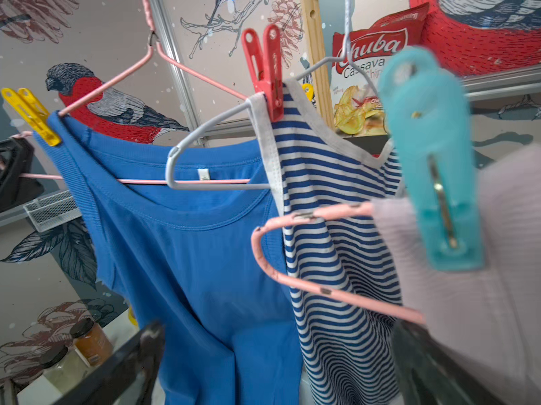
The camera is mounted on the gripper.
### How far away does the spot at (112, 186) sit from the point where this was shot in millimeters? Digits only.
254

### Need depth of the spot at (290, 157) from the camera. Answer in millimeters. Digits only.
167

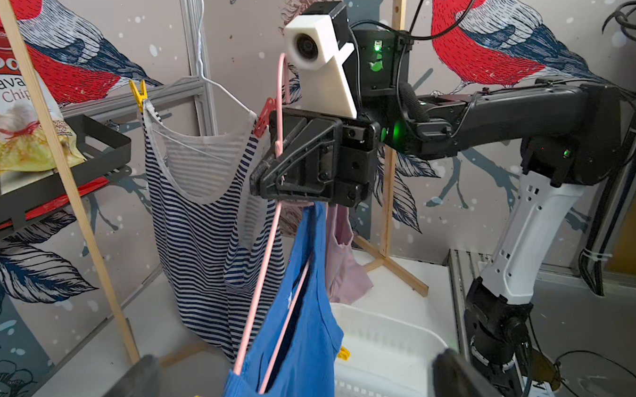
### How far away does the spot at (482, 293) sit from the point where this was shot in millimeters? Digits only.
576

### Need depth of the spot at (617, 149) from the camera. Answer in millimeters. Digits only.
416

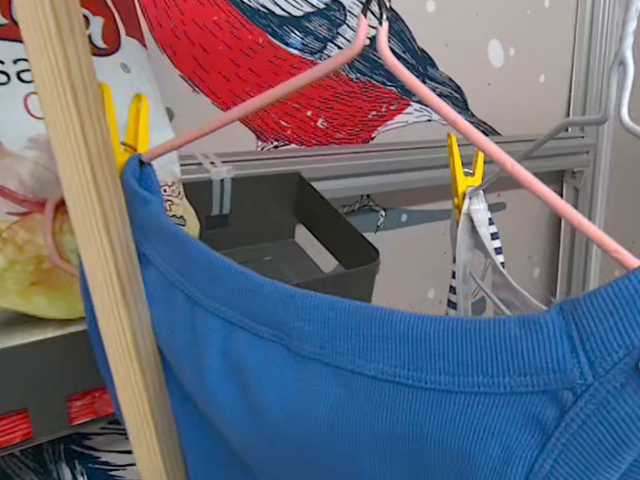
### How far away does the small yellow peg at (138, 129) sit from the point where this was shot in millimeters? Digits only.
333

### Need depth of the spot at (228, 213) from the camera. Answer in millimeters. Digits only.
490

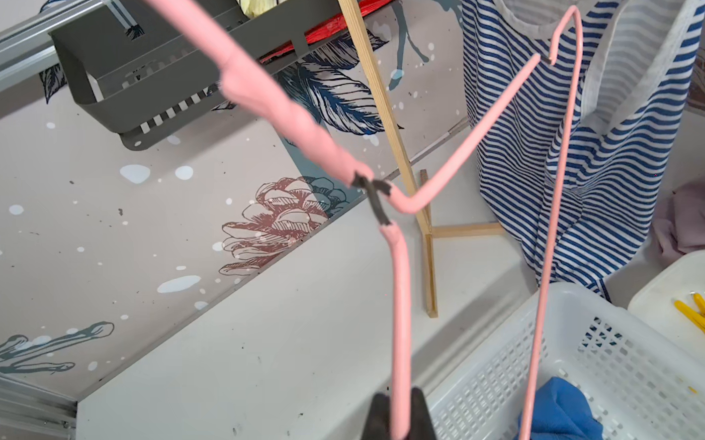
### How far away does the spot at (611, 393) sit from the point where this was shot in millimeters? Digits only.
336

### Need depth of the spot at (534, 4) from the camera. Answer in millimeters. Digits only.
312

